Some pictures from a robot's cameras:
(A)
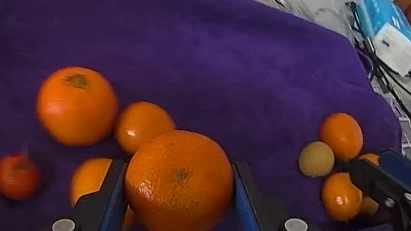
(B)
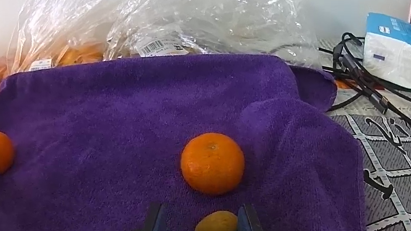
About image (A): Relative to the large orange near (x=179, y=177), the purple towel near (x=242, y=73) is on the right in the image.
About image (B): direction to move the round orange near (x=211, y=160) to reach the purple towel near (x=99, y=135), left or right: left
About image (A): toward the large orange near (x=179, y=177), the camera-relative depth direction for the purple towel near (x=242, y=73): closer
